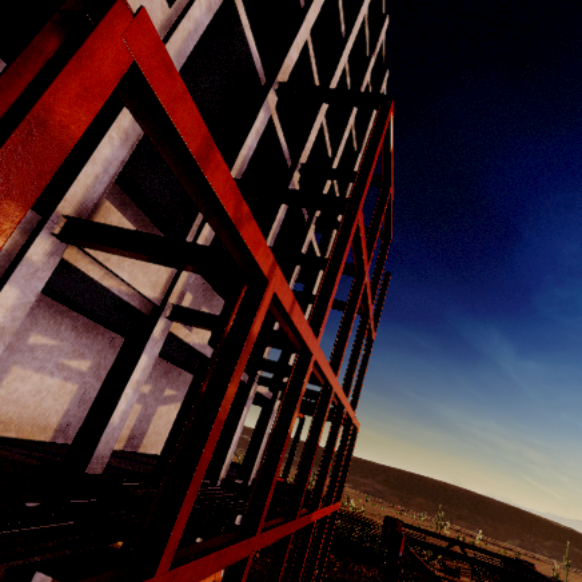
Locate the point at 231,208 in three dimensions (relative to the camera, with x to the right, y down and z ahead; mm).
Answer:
(-627, -920, 4770)

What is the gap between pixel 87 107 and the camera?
278 centimetres

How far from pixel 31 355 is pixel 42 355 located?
0.36 m

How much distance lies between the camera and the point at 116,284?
383 inches

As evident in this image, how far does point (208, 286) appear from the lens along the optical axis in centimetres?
2141

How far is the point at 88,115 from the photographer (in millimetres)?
2803

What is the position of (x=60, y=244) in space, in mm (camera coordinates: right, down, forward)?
(-3843, -822, 7779)

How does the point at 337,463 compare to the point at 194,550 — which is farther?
the point at 337,463

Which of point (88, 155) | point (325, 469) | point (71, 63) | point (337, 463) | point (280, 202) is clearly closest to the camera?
point (71, 63)

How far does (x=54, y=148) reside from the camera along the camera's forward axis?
265 cm

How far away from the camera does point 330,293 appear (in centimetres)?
1055

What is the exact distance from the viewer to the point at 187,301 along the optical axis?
19943 mm

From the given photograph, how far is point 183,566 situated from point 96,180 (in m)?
6.31

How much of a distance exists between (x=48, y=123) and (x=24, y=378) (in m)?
12.5

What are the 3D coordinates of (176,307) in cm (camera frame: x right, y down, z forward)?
(-280, 37, 1129)

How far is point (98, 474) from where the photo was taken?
9.65 meters

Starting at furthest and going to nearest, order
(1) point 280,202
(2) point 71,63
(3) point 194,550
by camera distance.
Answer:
(1) point 280,202 → (3) point 194,550 → (2) point 71,63

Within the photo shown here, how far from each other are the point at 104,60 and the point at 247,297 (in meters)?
3.99

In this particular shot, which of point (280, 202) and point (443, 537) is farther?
point (280, 202)

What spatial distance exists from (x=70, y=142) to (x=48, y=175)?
249mm

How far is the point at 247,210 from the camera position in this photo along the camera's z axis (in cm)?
514

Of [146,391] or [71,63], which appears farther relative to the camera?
[146,391]

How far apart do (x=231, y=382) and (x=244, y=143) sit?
888 centimetres
